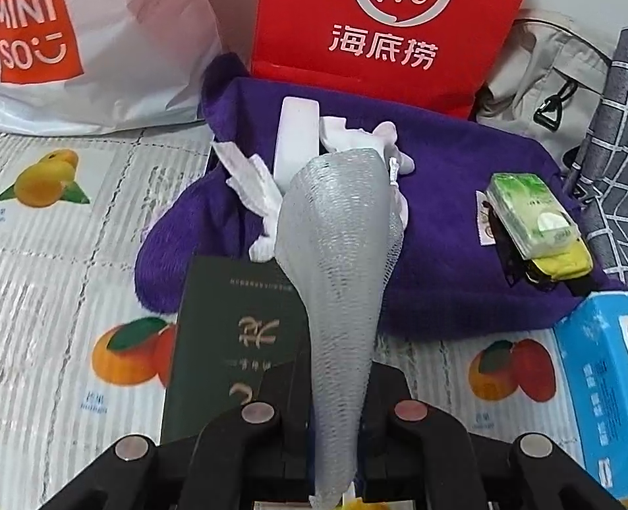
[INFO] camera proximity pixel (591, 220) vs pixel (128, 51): Pixel (128, 51).
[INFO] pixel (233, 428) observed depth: 2.8 inches.
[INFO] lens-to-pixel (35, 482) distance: 6.4 inches.
